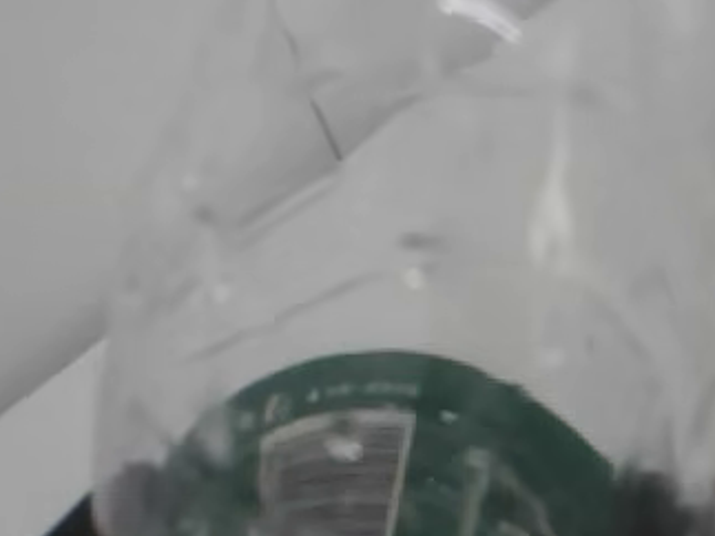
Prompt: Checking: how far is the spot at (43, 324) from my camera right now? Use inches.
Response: 18.1 in

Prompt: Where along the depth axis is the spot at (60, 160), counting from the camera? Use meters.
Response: 0.455 m

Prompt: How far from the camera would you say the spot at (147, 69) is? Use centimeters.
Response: 47.6 cm

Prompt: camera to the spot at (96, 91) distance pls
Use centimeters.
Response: 46.1 cm

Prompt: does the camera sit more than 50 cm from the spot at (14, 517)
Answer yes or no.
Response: no

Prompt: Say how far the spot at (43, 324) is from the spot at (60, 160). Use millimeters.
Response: 69 mm

